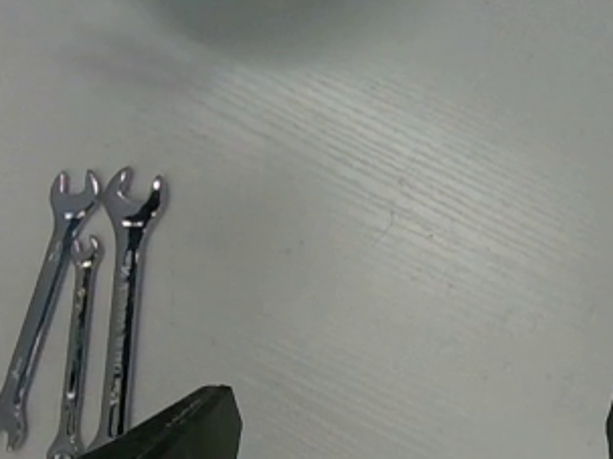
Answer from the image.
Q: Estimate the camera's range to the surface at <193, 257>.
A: Its depth is about 0.377 m.
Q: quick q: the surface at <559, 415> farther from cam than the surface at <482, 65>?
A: Nope.
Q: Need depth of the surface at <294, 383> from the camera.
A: It's about 0.349 m away.
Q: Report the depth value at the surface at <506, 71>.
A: Maybe 0.368 m.
